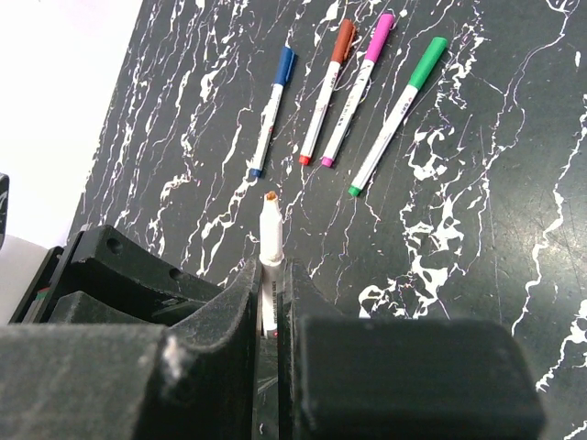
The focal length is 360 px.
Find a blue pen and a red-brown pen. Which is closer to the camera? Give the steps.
Blue pen: pixel (286, 61), depth ≈ 37.6 cm
Red-brown pen: pixel (347, 31), depth ≈ 33.5 cm
Depths: 33.5 < 37.6
Answer: red-brown pen
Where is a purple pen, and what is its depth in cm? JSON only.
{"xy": [386, 22], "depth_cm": 31.1}
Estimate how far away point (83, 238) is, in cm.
15.7
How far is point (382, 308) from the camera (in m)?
0.29
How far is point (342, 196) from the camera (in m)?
0.32
